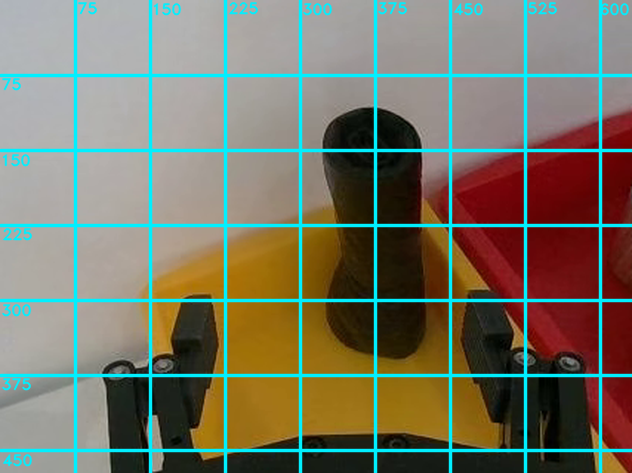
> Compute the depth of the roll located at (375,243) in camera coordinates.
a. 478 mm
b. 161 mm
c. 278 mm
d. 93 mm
c
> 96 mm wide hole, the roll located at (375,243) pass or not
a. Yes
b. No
a
